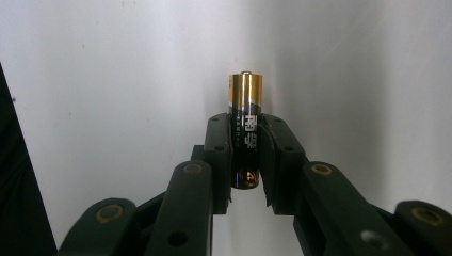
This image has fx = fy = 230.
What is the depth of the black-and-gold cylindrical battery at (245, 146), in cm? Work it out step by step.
Actual size ≈ 4.8 cm
Edge pixels: (245, 72), (245, 188)
Size in the image = 188 - 72 = 116 px
Distance from the camera = focal length * actual size / size in the image = 230 * 4.8 / 116 = 9.5 cm
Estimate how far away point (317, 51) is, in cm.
12.4
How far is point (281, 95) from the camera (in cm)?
12.8
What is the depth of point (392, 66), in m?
0.126
